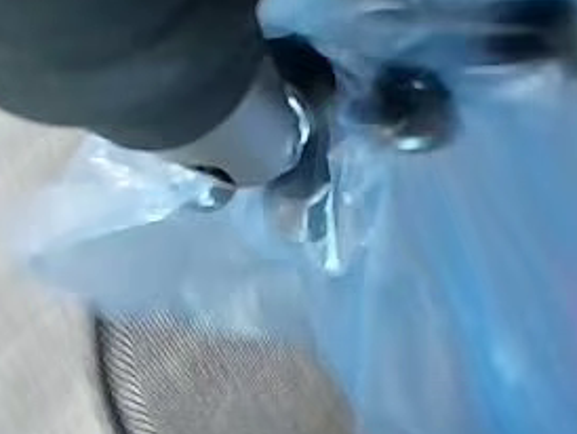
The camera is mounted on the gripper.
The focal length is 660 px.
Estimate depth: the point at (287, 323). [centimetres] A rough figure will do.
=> 21
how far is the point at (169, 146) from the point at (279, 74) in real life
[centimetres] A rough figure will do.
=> 4
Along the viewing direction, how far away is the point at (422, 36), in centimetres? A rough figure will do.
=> 15
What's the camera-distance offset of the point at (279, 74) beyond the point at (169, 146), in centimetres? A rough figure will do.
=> 3
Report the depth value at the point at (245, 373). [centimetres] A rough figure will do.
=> 23
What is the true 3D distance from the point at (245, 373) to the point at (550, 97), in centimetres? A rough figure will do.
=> 13
